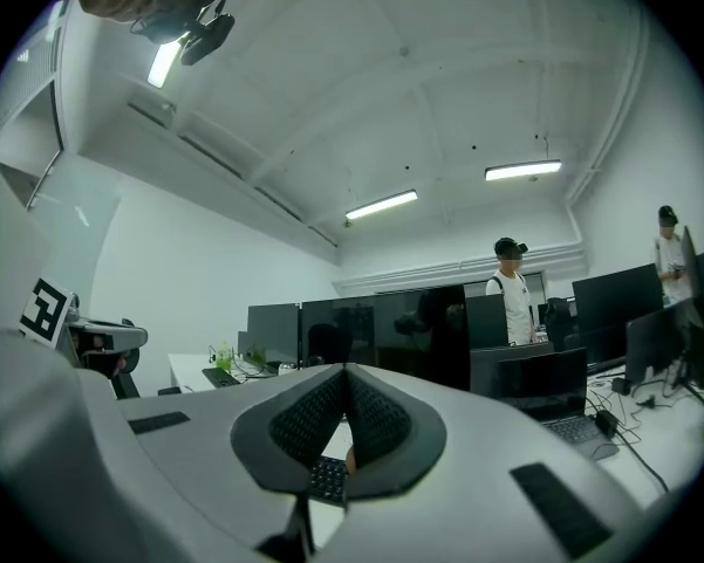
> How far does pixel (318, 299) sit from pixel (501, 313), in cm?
I get 333 cm.
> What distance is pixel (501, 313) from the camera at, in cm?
Pixel (501, 313) sits about 64 cm away.
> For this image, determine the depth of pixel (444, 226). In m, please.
I'd say 3.30 m.
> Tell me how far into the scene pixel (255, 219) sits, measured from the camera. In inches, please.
Roughly 104 in.
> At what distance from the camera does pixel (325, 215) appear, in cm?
Approximately 349 cm.
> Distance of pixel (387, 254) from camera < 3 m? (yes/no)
No
